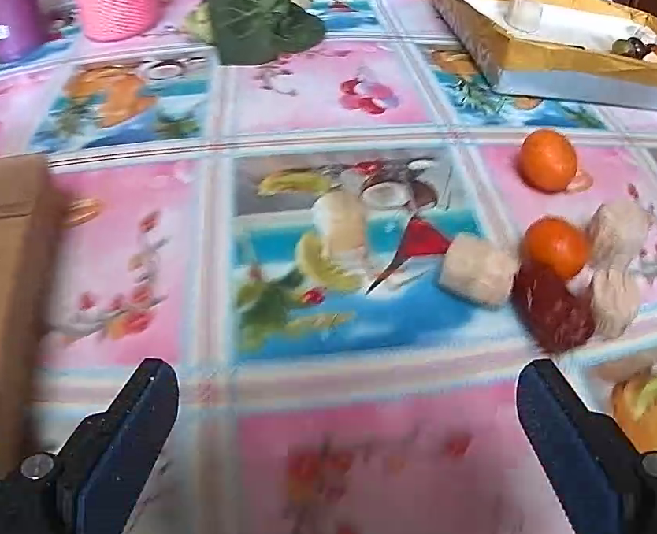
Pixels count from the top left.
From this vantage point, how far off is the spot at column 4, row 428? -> 14.1 centimetres
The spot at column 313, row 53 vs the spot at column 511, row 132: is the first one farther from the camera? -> Yes
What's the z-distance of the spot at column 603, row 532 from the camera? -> 6.5 centimetres
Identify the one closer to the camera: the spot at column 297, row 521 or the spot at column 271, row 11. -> The spot at column 297, row 521
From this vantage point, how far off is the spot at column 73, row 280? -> 21.0 centimetres
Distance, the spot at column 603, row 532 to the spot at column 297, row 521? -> 11.1 centimetres
